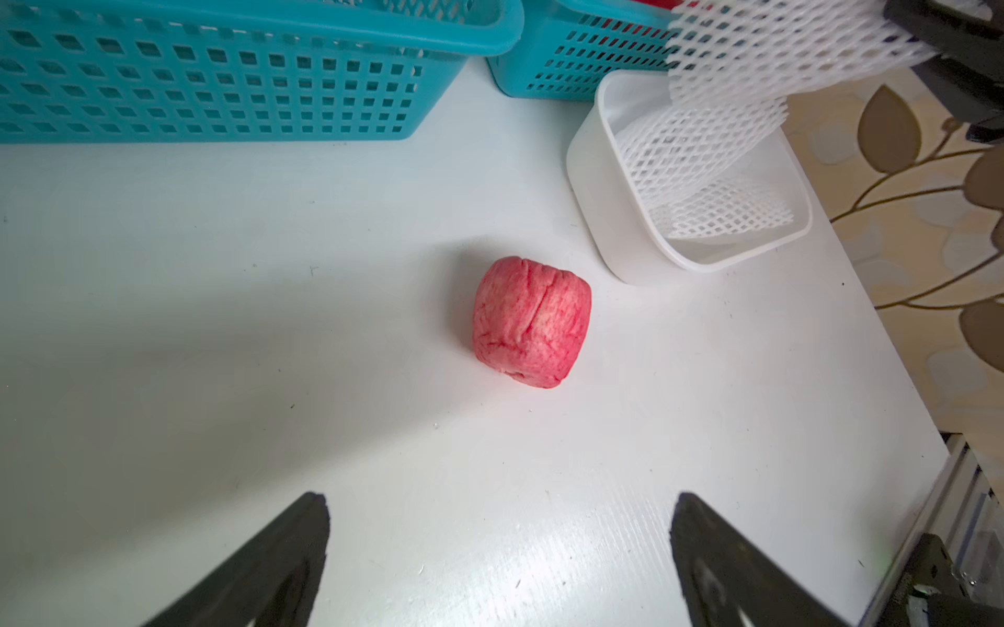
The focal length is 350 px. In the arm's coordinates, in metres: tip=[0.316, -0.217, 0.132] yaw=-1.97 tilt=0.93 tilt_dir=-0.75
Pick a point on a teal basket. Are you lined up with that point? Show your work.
Teal basket: pixel (113, 70)
Spot straight below the gripper: (411, 485)
Error right in the picture ≈ -0.141 m
Error up in the picture ≈ 0.144 m
Picture right, in the arm's axes = (cos(yaw), sin(yaw)) = (cos(-1.97), sin(-1.97)) = (-0.389, -0.921)
Picture up, in the arm's axes = (-sin(yaw), cos(yaw)) = (0.921, -0.389)
Move = error right · picture right + error up · picture up = -0.141 · (-0.389, -0.921) + 0.144 · (0.921, -0.389) = (0.187, 0.074) m
Target = tip + move = (0.316, -0.217) + (0.187, 0.074) = (0.503, -0.143) m
Length of the move = √(0.187² + 0.074²) = 0.201 m
Lined up (within 0.02 m)? 0.201 ≥ 0.02, so no
